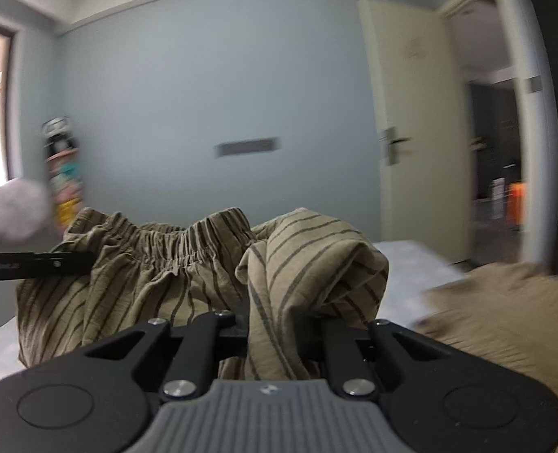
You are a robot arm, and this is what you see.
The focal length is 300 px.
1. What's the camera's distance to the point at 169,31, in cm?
202 cm
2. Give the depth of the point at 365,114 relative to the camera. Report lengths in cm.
218 cm
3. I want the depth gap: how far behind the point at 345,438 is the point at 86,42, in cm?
196 cm
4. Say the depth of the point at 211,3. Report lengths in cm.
199 cm
